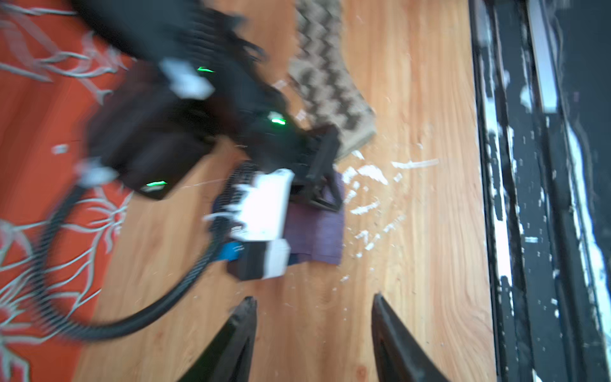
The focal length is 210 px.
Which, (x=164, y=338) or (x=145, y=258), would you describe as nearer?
(x=164, y=338)

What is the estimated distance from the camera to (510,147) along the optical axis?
22.5 centimetres

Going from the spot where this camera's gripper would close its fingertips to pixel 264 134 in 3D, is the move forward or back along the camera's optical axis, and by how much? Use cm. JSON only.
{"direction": "forward", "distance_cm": 8.2}

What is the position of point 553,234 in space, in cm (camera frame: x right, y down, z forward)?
(22.1, 4.3, 19.4)

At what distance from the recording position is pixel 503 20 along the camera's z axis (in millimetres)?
260

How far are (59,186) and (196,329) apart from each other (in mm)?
425

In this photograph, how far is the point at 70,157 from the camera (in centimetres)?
46.7

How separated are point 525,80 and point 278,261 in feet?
1.04

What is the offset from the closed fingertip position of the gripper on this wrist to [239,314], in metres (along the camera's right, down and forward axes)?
(-0.027, -0.004, -0.012)

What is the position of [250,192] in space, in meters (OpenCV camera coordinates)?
(-0.052, 0.007, 0.186)

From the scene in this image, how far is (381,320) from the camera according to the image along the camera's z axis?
7.7cm

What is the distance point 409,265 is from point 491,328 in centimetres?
7.9

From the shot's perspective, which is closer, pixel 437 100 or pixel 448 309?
pixel 448 309

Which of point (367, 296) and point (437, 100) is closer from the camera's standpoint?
point (367, 296)

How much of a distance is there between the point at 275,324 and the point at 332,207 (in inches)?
6.63

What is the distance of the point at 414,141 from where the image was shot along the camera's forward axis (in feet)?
0.87

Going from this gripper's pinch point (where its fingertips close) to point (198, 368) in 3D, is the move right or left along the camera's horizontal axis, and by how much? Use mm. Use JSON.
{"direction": "left", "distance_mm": 32}

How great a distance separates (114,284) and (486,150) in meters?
0.70

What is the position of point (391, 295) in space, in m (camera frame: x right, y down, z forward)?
(0.090, 0.114, 0.235)

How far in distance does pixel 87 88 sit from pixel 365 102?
0.63 meters

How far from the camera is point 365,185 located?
279 millimetres

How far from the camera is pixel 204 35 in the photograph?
122 millimetres

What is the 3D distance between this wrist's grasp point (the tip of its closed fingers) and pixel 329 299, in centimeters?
18.8

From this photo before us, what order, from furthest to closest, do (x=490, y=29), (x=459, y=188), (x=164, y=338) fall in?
1. (x=164, y=338)
2. (x=490, y=29)
3. (x=459, y=188)

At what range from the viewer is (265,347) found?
11.10 inches

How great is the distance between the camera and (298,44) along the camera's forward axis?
399 mm

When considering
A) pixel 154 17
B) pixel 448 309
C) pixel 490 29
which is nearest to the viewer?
pixel 154 17
